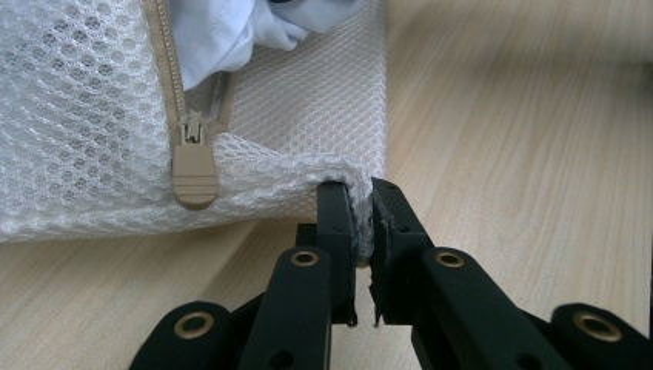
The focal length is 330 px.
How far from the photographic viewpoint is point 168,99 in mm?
84

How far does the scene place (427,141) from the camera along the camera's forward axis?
0.538ft

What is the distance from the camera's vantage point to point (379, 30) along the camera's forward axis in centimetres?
18.8

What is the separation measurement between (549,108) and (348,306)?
183 millimetres

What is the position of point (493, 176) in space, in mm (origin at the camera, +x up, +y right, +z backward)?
(4, 82, -161)

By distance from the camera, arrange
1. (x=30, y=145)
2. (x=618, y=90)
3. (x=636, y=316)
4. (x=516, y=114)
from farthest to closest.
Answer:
1. (x=618, y=90)
2. (x=516, y=114)
3. (x=636, y=316)
4. (x=30, y=145)

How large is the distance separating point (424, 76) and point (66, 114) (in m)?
0.162

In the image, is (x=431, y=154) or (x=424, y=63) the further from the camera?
(x=424, y=63)

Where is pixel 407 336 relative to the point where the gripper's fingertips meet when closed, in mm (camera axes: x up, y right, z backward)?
(-49, 19, -9)

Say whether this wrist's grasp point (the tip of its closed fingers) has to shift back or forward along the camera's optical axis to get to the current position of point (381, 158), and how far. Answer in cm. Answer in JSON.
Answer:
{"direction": "forward", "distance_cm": 3.3}

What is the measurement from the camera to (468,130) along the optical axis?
17.2 centimetres

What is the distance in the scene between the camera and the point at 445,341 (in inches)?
2.54

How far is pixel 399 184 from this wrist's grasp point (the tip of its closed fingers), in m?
0.044

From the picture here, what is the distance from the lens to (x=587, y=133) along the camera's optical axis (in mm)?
187

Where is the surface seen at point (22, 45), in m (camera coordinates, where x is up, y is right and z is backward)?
(0.036, -0.078, -0.086)

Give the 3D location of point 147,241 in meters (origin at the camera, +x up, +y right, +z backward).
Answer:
(-0.021, -0.065, -0.121)

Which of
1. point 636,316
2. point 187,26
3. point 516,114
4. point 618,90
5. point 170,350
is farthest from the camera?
point 618,90

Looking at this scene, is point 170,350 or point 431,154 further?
point 431,154

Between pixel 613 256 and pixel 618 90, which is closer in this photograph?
pixel 613 256

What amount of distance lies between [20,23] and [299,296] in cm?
9.9

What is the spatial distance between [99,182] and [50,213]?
16mm

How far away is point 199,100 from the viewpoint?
0.150m

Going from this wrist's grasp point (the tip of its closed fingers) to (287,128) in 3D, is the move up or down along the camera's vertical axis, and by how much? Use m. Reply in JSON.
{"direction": "up", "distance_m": 0.031}

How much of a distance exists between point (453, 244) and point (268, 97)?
10.5cm

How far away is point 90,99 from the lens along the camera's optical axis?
0.289ft

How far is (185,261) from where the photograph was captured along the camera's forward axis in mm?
120

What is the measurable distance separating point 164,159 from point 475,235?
0.126 metres
